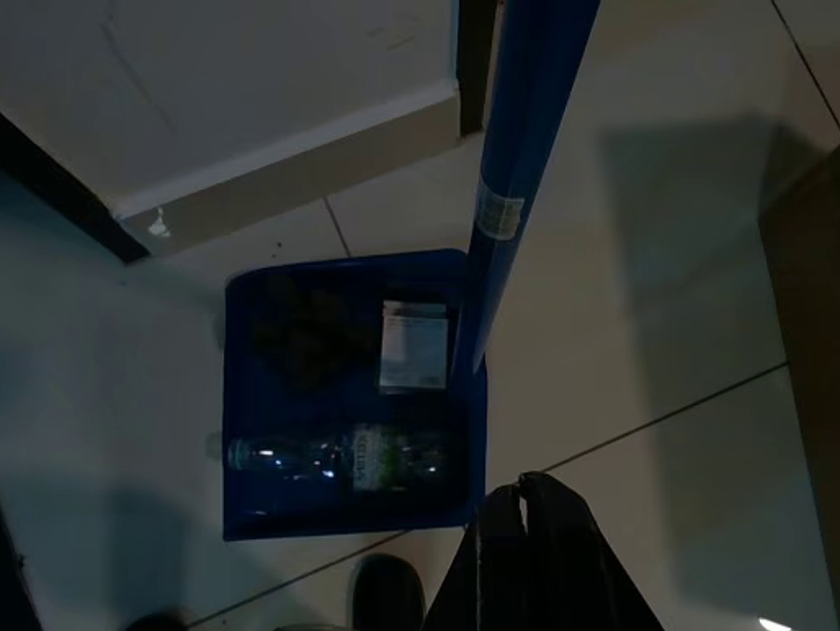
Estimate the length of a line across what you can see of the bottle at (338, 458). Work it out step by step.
Physical size: about 20.7 cm
Edge pixels: (227, 458), (448, 458)
Size in the image = 448 - 227 = 221 px
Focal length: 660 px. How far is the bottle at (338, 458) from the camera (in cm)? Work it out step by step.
Distance = focal length * physical size / size in the image = 660 * 20.7 / 221 = 61.8 cm
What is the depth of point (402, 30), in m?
0.51
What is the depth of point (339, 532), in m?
0.60
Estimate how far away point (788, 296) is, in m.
0.69
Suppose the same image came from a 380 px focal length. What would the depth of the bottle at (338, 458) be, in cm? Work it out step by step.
Distance = focal length * physical size / size in the image = 380 * 20.7 / 221 = 35.6 cm
